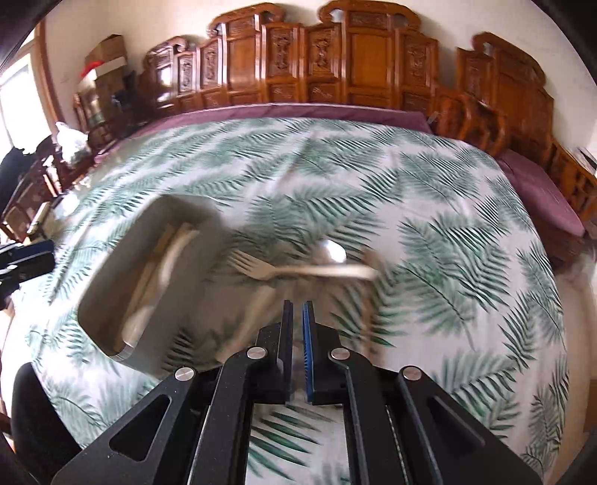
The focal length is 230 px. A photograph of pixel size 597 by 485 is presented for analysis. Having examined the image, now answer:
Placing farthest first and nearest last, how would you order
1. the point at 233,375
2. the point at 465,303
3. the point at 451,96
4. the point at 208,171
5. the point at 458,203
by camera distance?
the point at 451,96
the point at 208,171
the point at 458,203
the point at 465,303
the point at 233,375

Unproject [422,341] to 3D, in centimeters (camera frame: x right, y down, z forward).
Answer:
(11.8, 8.4, 18.3)

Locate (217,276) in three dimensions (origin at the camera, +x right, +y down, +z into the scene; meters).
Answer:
(-0.090, 0.027, 0.247)

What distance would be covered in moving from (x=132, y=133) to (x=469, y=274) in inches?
76.85

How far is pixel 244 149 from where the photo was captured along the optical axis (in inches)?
17.63

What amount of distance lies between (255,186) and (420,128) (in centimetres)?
82.1

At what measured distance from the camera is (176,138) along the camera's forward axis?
574mm

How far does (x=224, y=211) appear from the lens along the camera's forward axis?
0.32 m

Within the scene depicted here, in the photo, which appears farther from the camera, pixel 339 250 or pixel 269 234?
pixel 269 234

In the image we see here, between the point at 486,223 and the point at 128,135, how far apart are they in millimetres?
1946

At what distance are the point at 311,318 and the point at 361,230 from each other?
0.635ft

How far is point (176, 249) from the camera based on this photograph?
0.819 feet

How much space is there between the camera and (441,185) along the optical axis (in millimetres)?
331

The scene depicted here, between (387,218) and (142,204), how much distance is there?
0.42 meters

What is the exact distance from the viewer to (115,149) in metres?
0.69

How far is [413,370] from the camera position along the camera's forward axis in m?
0.07

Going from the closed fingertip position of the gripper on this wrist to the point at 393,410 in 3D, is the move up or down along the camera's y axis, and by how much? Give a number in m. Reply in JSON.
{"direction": "down", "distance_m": 0.019}

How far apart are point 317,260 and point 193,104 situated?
5.135 feet

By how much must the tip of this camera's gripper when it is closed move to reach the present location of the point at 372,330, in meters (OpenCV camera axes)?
(0.069, 0.036, 0.067)

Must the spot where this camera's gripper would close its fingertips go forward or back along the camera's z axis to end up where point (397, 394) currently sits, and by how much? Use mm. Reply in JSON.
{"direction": "back", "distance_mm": 67}

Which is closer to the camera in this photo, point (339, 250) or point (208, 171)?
point (339, 250)

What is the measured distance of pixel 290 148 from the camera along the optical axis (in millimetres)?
426

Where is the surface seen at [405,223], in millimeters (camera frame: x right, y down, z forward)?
(142, -37, 278)

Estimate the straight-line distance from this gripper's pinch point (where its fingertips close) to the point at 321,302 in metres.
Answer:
0.09

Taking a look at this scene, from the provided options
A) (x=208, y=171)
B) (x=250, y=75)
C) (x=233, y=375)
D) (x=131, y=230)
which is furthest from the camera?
(x=250, y=75)

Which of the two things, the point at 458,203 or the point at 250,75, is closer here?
the point at 458,203

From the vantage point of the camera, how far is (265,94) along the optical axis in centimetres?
107.0
